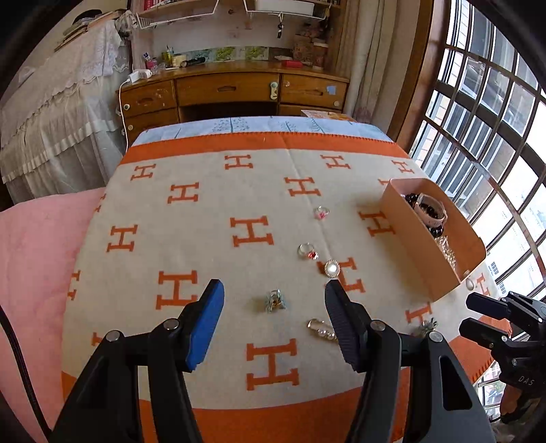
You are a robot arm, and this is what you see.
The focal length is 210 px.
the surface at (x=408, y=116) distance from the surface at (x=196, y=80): 96.1 cm
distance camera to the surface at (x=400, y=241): 25.0 cm
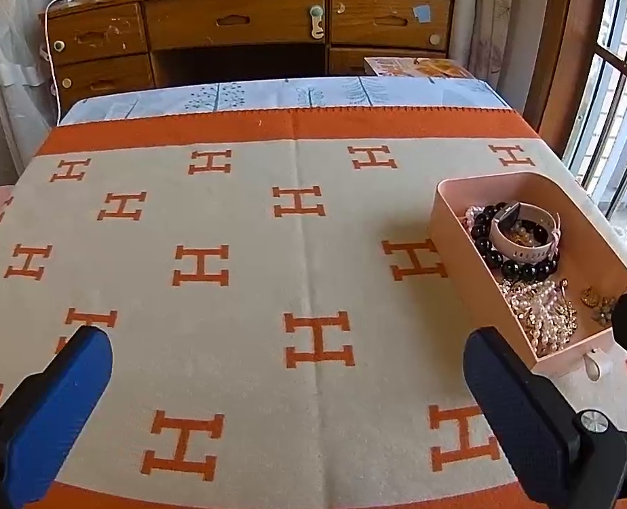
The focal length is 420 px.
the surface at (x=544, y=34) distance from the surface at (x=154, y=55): 102.8 cm
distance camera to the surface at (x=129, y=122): 49.5 cm
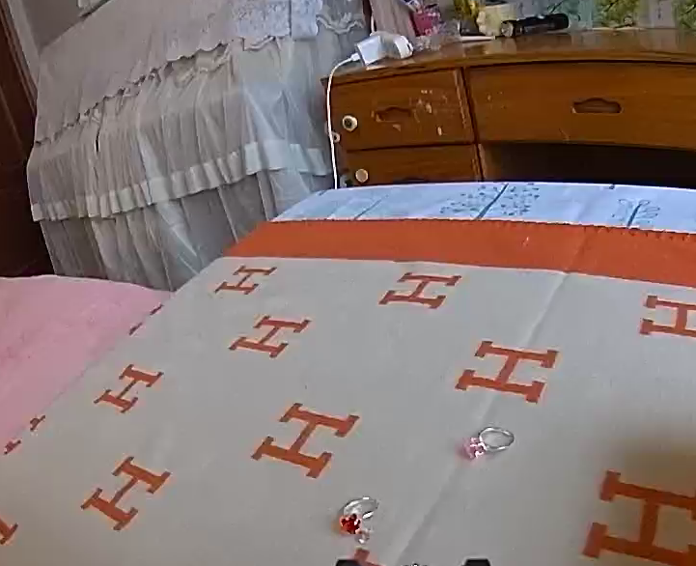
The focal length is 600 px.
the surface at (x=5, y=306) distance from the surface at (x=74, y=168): 83.1 cm
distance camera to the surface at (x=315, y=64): 138.1 cm
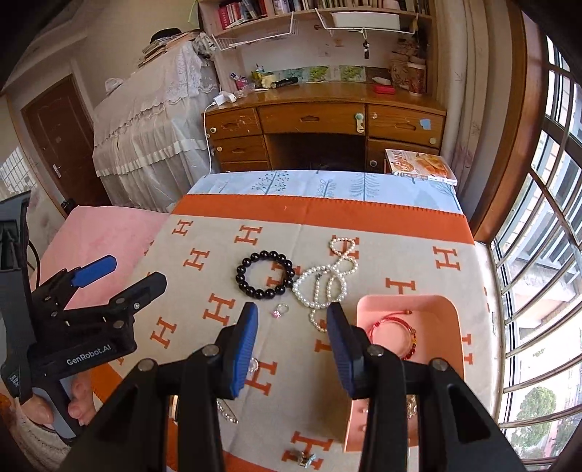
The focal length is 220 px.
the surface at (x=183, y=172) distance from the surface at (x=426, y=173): 130.1 cm
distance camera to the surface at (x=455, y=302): 25.0 cm
